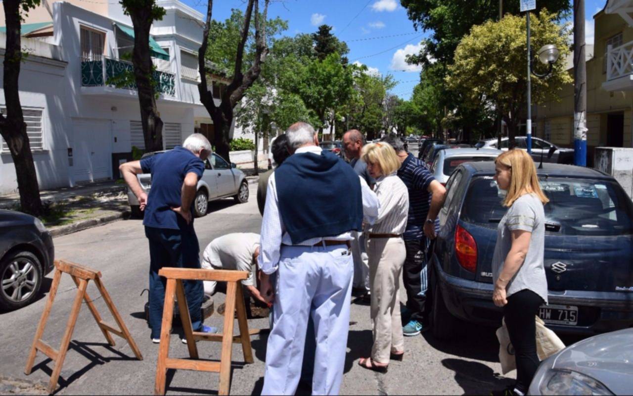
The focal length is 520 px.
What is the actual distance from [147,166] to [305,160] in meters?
2.13

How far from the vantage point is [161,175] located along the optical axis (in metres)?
4.57

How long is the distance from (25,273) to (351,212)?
15.2 ft

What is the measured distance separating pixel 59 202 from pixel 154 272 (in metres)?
11.6

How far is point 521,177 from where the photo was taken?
135 inches

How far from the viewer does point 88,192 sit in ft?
56.6

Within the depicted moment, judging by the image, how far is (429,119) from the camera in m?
71.2

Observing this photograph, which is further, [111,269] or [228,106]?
[228,106]

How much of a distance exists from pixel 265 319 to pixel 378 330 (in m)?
1.83

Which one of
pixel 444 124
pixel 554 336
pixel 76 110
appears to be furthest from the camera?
pixel 444 124

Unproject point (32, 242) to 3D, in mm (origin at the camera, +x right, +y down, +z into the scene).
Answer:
(-3340, 526, 6164)

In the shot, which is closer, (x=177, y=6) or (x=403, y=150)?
(x=403, y=150)

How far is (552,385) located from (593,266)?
158cm

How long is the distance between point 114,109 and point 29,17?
5.76 m

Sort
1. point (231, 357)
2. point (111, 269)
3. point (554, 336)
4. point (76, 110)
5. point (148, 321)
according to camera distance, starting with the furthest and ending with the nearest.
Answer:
1. point (76, 110)
2. point (111, 269)
3. point (148, 321)
4. point (231, 357)
5. point (554, 336)

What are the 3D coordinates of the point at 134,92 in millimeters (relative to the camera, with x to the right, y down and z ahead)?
(-7266, -4210, 20906)

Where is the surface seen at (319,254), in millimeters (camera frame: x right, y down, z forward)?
(17, 341, 3184)

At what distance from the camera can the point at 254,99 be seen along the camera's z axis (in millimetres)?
24734

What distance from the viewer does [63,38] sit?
18625 millimetres

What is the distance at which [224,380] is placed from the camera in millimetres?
3561

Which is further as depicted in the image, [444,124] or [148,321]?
[444,124]

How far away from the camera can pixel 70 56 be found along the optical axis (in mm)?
18984

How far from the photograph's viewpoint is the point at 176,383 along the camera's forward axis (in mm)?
3982
